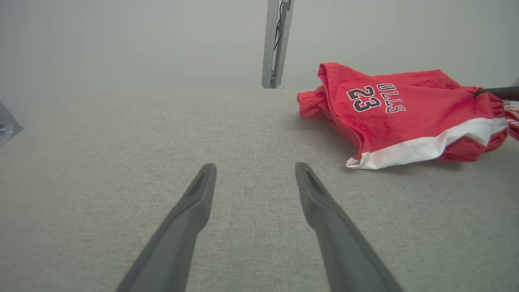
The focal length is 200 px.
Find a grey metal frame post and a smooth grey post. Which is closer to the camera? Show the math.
Grey metal frame post: at (271, 77), depth ≈ 71.1 cm
Smooth grey post: at (271, 27), depth ≈ 59.5 cm
Depths: 59.5 < 71.1
Closer: smooth grey post
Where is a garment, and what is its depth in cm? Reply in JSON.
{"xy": [413, 118], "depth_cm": 22.6}
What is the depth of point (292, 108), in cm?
34.5
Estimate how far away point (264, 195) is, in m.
0.206
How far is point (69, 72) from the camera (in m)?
0.628
